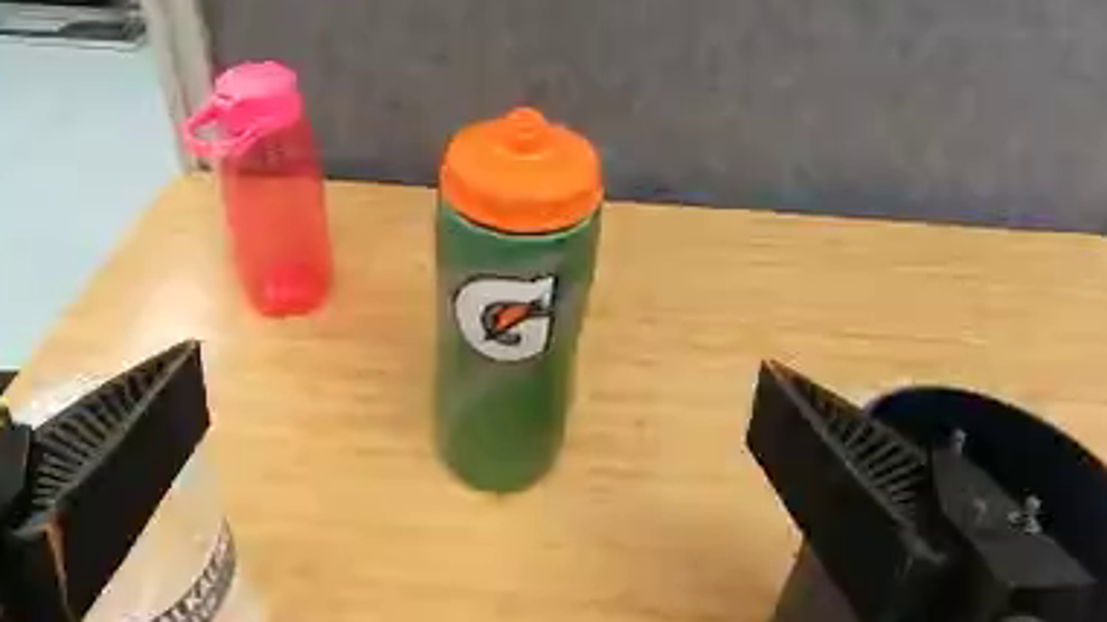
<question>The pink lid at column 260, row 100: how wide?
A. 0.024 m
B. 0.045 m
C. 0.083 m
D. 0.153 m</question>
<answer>B</answer>
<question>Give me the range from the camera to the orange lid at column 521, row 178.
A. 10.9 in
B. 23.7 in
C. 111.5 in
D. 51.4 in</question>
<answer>A</answer>
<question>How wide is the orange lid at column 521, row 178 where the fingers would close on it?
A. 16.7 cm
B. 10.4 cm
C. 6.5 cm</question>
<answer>C</answer>
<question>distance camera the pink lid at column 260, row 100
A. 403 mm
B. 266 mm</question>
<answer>A</answer>
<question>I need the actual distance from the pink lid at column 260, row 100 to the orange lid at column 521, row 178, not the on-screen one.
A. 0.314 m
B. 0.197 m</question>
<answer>B</answer>
